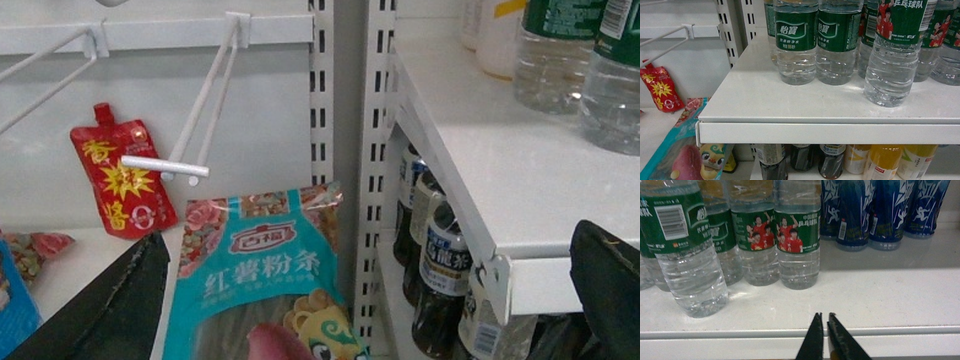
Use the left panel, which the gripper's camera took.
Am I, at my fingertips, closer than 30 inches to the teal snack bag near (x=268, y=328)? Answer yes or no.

Yes.

